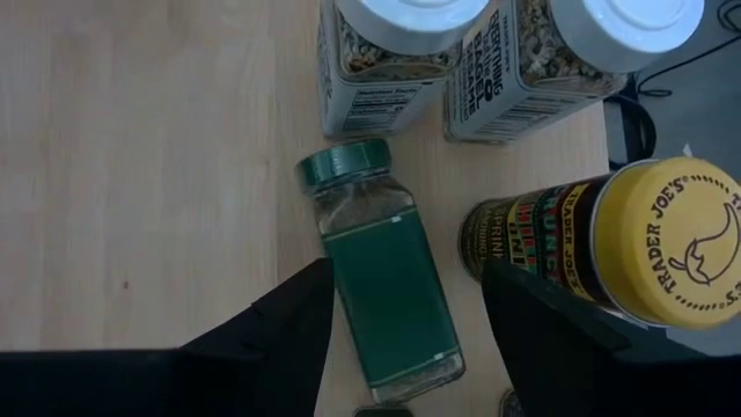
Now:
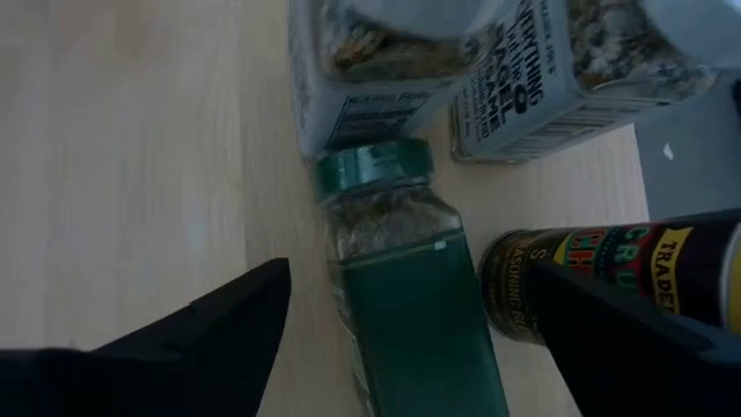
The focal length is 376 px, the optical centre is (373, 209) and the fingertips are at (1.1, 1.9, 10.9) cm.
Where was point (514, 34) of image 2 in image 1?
[487, 39]
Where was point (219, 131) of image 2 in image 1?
[253, 114]
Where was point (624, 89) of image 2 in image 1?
[556, 85]
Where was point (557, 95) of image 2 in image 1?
[511, 88]
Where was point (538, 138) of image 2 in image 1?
[506, 122]
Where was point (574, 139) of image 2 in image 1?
[538, 123]
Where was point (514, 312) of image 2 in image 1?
[481, 258]
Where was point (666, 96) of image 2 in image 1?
[591, 91]
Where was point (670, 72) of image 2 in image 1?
[586, 73]
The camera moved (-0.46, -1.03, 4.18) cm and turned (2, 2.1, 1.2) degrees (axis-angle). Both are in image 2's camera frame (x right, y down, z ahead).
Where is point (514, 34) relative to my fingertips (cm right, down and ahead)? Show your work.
Same point in image 1: (487, 39)
Lens distortion: small
With the camera's turn undone = (487, 39) rotated by (-2, -2.1, -1.2) degrees = (467, 54)
Disparity in x = 467 - 514 = -47 px
Pixels from centre = 467 - 373 = 94 px
Depth = (focal length × move right - pixels from centre × move ahead) / disparity = (376 × (-0.46) - 94 × 4.18) / (-47) = (-172.96 - 392.92) / (-47) = -565.88 / (-47) = 12.0 cm
Right of the camera = (x - centre x) × depth / focal length = (514 - 373) × 12.0 / 376 = 4.5 cm
Down from the camera = (y - centre y) × depth / focal length = (34 - 209) × 12.0 / 376 = -5.6 cm
From the fingertips = (right, down, depth) - fingertips = (4.5, -5.6, 12.0) - (1.1, 1.9, 10.9) = (3.4, -7.5, 1.1) cm
Between the fingers? no
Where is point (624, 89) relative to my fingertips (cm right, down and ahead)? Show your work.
Same point in image 1: (556, 85)
Lens distortion: small
With the camera's turn undone = (556, 85) rotated by (-2, -2.1, -1.2) degrees = (535, 98)
Disparity in x = 535 - 624 = -89 px
Pixels from centre = 535 - 373 = 162 px
Depth = (focal length × move right - pixels from centre × move ahead) / disparity = (376 × (-0.46) - 162 × 4.18) / (-89) = (-172.96 - 677.16) / (-89) = -850.12 / (-89) = 9.6 cm
Right of the camera = (x - centre x) × depth / focal length = (624 - 373) × 9.6 / 376 = 6.4 cm
Down from the camera = (y - centre y) × depth / focal length = (89 - 209) × 9.6 / 376 = -3.1 cm
From the fingertips = (right, down, depth) - fingertips = (6.4, -3.1, 9.6) - (1.1, 1.9, 10.9) = (5.3, -5.0, -1.3) cm
Between the fingers? no
